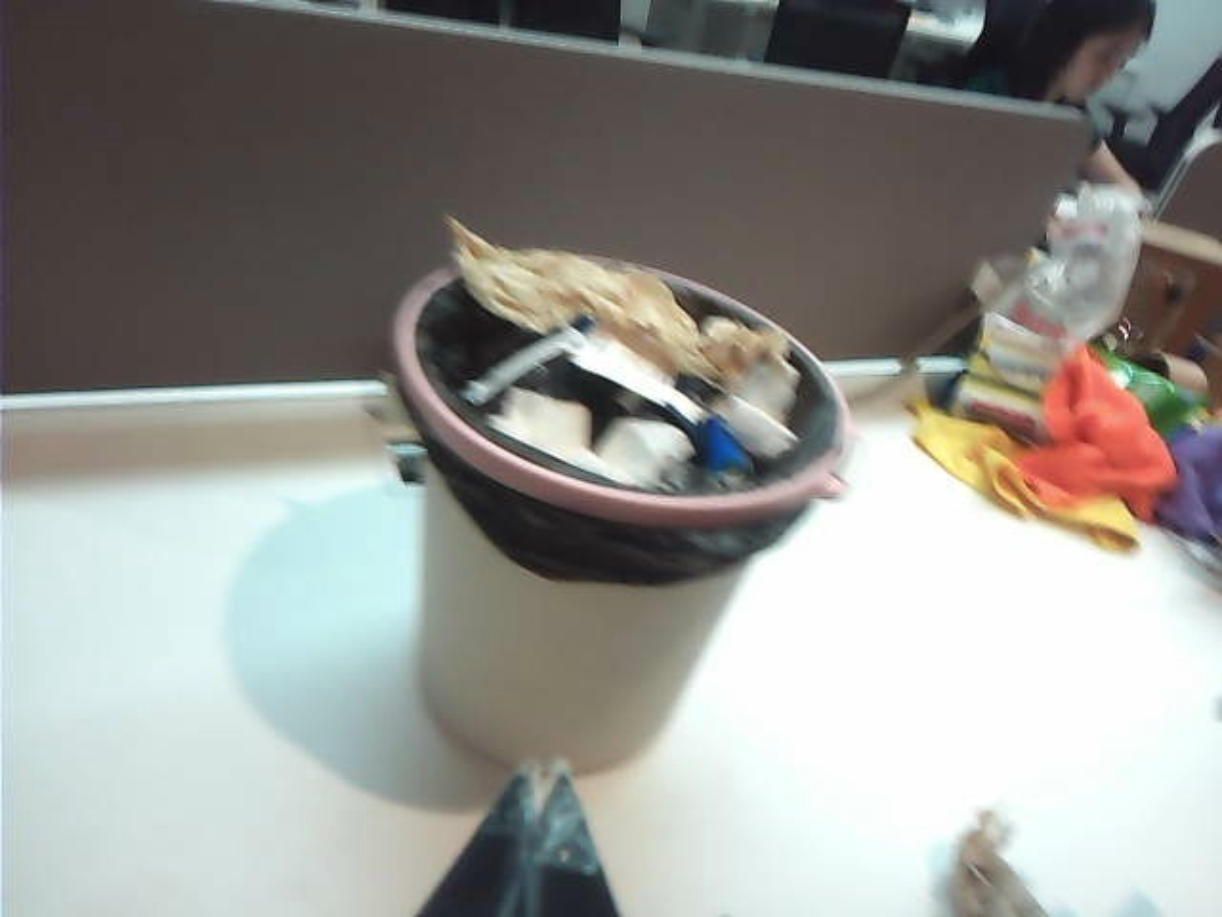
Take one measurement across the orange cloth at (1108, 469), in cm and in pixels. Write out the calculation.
Real size ≈ 17.7 cm
Edges: (1044, 405), (1152, 513)
Size in pixels = √((1152 - 1044)² + (513 - 405)²) = 153 px
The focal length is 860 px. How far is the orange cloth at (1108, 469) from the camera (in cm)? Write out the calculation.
Depth = focal length × real size / size in pixels = 860 × 17.7 / 153 = 99.5 cm
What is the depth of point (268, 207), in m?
0.682
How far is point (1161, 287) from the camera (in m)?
1.016
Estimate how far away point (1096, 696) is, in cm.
72.2
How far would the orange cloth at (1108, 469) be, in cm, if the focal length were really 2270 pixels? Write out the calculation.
Depth = focal length × real size / size in pixels = 2270 × 17.7 / 153 = 262.6 cm
